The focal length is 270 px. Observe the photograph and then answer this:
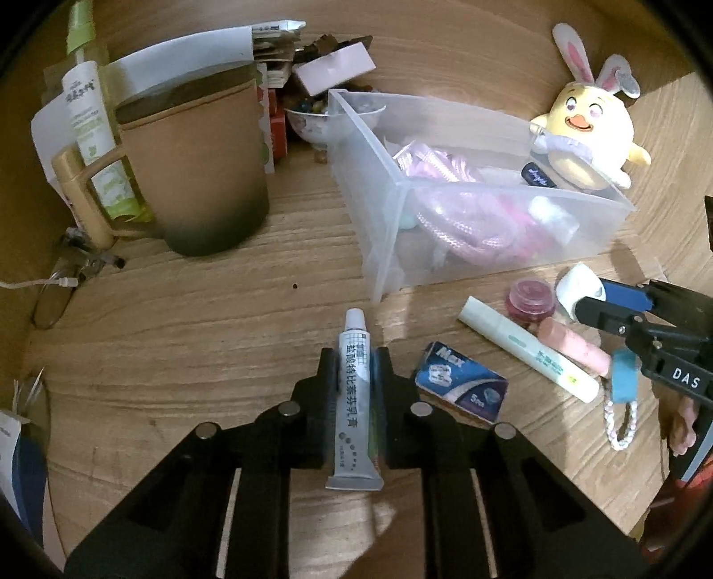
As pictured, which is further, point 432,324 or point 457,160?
point 457,160

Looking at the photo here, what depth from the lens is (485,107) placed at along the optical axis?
1.021ft

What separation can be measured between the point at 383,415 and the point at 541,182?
0.983 ft

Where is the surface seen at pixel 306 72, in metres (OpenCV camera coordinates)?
(-0.045, -0.198, 0.190)

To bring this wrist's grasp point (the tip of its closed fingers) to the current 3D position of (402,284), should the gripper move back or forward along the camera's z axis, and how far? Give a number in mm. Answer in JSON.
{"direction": "forward", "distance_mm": 25}

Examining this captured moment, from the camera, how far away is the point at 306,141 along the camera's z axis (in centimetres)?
25.7

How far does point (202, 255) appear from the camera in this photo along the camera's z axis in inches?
6.48

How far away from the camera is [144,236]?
17.7 centimetres

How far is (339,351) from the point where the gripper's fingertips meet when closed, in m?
0.01

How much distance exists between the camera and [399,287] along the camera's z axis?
0.516ft

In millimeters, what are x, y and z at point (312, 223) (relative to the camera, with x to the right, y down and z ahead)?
(-32, -47, 194)

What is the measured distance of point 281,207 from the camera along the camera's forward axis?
0.20 meters

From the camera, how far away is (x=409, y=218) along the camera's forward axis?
10.8 cm

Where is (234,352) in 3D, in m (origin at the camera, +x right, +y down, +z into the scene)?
(-0.064, 0.034, 0.130)

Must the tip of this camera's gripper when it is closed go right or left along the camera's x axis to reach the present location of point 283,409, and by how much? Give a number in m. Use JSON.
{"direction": "left", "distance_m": 0.022}

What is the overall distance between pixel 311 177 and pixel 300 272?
0.373ft

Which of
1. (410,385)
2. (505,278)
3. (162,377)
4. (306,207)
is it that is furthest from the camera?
(306,207)

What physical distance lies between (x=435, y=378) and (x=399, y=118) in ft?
0.72

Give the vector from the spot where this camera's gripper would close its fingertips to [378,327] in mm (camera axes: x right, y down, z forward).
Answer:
(12, -14, 16)

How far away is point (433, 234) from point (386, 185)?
35 mm

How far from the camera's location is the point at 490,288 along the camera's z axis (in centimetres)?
16.8

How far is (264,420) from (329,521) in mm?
65

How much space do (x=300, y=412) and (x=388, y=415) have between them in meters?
0.03

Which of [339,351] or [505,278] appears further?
[505,278]

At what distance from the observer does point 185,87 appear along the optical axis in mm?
81

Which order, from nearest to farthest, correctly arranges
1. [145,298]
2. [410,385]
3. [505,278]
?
[410,385] < [145,298] < [505,278]
